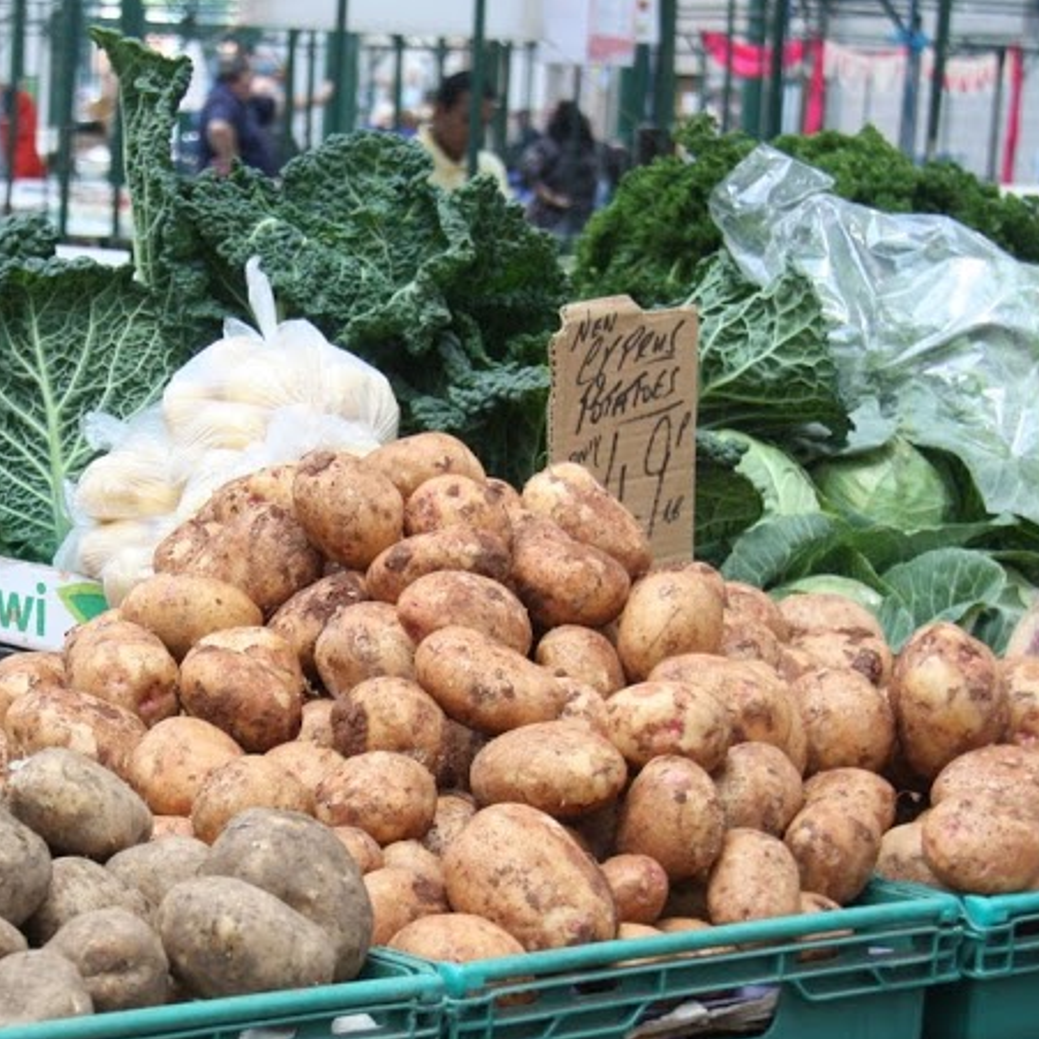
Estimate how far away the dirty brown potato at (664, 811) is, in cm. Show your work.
Edges: (672, 756), (672, 881)
Real size ≈ 12.6 cm
Size in the image = 881 − 756 = 125 px
Focal length ≈ 2470 px
Distance = focal length × real size / size in the image = 2470 × 12.6 / 125 = 249.0 cm
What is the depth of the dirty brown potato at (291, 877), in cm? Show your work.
Edges: (231, 819), (374, 938)
Real size ≈ 15.9 cm
Size in the image = √((374 − 231)² + (938 − 819)²) = 186 px
Distance = focal length × real size / size in the image = 2470 × 15.9 / 186 = 211.1 cm
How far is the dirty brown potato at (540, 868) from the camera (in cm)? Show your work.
Edges: (442, 876), (605, 877)
Real size ≈ 15.6 cm
Size in the image = √((605 − 442)² + (877 − 876)²) = 163 px
Distance = focal length × real size / size in the image = 2470 × 15.6 / 163 = 236.4 cm
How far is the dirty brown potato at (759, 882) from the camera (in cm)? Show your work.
Edges: (751, 828), (751, 921)
Real size ≈ 9.3 cm
Size in the image = 921 − 828 = 93 px
Distance = focal length × real size / size in the image = 2470 × 9.3 / 93 = 247.0 cm
